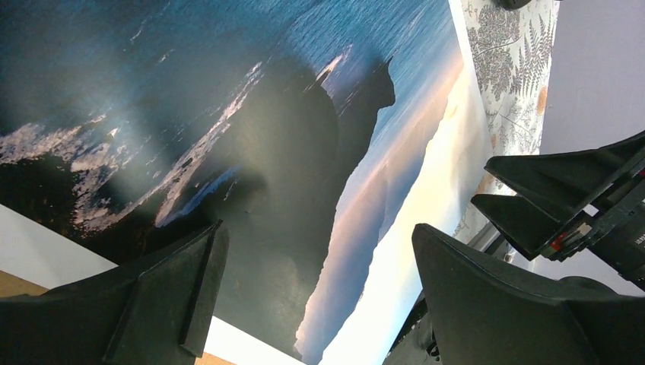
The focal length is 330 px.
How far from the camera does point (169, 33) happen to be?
0.12 metres

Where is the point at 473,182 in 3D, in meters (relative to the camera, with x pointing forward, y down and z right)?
(0.357, -0.003, 0.164)

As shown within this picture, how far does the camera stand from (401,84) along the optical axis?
0.23m

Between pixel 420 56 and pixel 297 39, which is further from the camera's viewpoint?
pixel 420 56

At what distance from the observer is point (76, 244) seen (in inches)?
4.56

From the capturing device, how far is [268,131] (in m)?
0.16

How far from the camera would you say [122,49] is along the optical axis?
0.371 ft

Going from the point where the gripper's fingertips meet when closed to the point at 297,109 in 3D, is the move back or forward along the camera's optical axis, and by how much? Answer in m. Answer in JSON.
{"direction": "forward", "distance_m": 0.022}

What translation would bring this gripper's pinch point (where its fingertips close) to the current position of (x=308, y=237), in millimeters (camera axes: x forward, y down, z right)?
(47, 12, -7)

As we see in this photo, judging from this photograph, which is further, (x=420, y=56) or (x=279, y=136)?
(x=420, y=56)

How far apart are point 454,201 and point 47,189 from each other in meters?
0.32

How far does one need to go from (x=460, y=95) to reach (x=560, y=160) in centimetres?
10.0

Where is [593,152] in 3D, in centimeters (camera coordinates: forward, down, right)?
(26.3, -2.7, 21.9)

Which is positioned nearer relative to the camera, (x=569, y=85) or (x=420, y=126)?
(x=420, y=126)

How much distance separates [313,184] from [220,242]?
0.225 feet

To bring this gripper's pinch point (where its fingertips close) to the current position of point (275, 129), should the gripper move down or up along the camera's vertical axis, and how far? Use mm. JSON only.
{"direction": "up", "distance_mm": 47}

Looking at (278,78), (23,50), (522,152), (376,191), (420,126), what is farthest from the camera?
(522,152)

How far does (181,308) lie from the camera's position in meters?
0.10

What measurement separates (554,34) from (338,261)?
473 millimetres

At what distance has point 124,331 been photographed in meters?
0.07

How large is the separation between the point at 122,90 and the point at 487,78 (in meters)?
0.33

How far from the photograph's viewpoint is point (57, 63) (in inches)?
4.03

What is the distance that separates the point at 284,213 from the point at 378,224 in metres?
0.09

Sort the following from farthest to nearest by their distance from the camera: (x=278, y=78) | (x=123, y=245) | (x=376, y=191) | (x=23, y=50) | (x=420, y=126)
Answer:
(x=420, y=126) > (x=376, y=191) > (x=278, y=78) > (x=123, y=245) > (x=23, y=50)

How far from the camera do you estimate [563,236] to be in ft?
0.94

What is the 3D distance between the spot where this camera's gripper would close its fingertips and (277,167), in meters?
0.04

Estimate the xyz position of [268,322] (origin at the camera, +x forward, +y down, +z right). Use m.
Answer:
(0.188, 0.079, -0.032)
